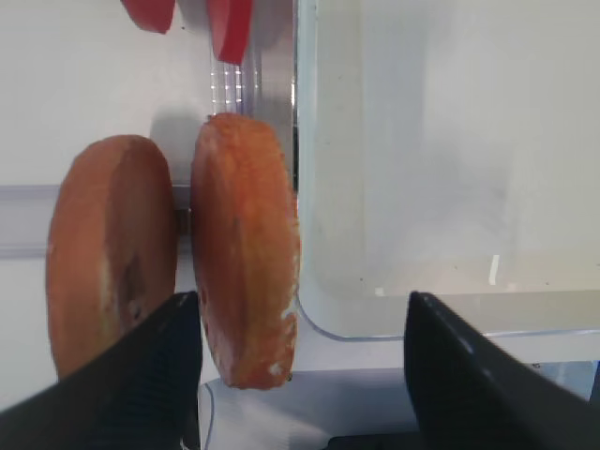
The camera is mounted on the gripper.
So how far away from us is point (x=439, y=256) in this picture? Tell me briefly.

About 23.1 cm from the camera.

So how far away from us is point (x=507, y=136) in this picture? Tell me briefly.

About 21.5 cm from the camera.

So how far away from us is point (x=130, y=302) in this picture? Tell me briefly.

About 13.4 cm from the camera.

So how far away from us is point (x=480, y=149) in this picture? Tell me briefly.

About 21.6 cm from the camera.

So how far away from us is point (x=408, y=241) in this picture? Tell me briefly.

About 22.8 cm from the camera.

So how far away from us is point (x=568, y=23) in this picture? Tell me briefly.

About 20.2 cm from the camera.

How far from the camera would you say point (x=103, y=299) is? Tell me briefly.

Looks like 12.1 cm.

